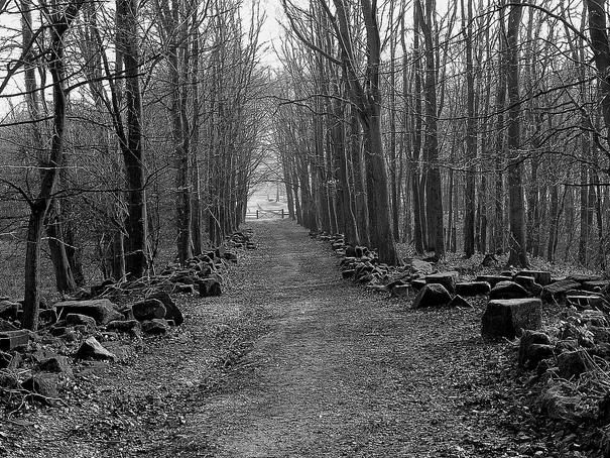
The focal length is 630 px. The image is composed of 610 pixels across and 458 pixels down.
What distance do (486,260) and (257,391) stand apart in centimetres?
1269

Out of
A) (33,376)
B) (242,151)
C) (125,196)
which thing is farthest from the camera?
(242,151)

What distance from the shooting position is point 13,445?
4.73 meters

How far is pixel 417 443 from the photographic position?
4.74 metres

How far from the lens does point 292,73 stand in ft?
109

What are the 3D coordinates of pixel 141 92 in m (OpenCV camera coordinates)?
(-3.33, -2.78, 12.88)

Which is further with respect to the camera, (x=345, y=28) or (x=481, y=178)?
(x=481, y=178)

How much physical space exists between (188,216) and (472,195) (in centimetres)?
941

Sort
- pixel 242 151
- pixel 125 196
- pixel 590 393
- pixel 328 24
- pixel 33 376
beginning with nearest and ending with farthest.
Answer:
1. pixel 590 393
2. pixel 33 376
3. pixel 125 196
4. pixel 328 24
5. pixel 242 151

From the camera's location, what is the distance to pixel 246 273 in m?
19.5

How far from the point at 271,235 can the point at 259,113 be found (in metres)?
10.1

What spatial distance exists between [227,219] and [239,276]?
669 inches

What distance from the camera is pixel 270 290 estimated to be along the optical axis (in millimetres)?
15072

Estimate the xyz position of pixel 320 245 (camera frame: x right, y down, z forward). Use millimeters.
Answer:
(760, 839, 31945)

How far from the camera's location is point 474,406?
17.9ft

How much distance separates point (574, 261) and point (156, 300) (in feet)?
66.7

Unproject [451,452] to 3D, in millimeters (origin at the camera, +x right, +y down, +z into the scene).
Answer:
(1029, 1572, 4470)

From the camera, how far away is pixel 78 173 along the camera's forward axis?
16231mm

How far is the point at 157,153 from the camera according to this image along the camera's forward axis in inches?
665

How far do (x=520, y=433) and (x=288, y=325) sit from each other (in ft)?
18.4

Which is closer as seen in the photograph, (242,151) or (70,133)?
(70,133)

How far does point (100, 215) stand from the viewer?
1633cm

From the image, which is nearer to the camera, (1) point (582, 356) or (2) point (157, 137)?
(1) point (582, 356)
